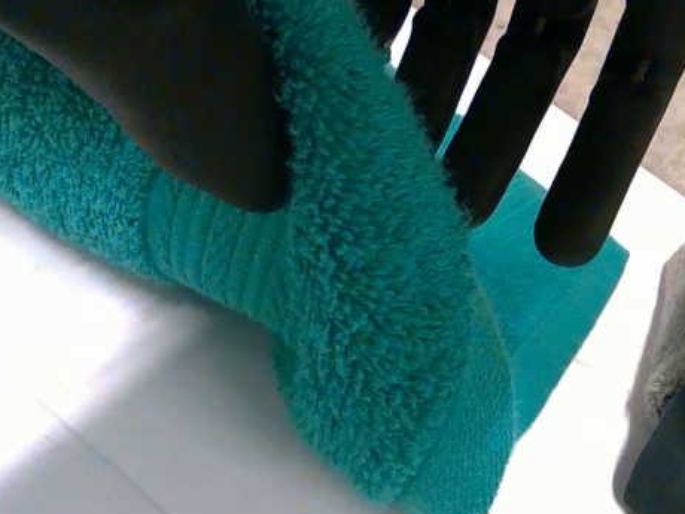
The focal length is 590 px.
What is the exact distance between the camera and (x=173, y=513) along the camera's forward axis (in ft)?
0.42

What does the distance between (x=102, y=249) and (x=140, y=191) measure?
2.2cm

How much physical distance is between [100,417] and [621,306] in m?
0.25

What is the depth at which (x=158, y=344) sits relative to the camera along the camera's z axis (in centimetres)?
15.5

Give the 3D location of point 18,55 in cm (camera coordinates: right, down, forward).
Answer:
(-7.8, -4.9, 14.6)

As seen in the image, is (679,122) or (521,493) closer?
(521,493)

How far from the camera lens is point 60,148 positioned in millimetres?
149

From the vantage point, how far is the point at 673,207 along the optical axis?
49.1 cm

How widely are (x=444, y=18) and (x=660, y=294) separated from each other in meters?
0.26

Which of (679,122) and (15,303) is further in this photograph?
(679,122)

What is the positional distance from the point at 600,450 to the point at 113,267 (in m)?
0.17

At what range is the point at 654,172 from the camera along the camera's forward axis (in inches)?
21.84

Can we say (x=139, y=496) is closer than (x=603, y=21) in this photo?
Yes

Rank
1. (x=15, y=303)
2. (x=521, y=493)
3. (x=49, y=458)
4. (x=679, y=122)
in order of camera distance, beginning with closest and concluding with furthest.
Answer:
(x=49, y=458) < (x=15, y=303) < (x=521, y=493) < (x=679, y=122)

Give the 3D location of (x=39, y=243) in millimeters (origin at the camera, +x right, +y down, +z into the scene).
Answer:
(-79, -4, 159)

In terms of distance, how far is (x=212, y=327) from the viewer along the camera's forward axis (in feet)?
0.54

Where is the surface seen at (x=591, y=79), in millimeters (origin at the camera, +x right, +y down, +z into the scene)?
(244, -174, 553)

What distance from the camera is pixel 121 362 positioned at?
0.485 ft

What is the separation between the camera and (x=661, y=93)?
11.0cm

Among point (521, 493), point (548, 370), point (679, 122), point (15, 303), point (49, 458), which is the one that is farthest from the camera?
point (679, 122)

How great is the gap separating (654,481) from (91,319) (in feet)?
0.56

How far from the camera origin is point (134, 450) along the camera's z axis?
0.14 m
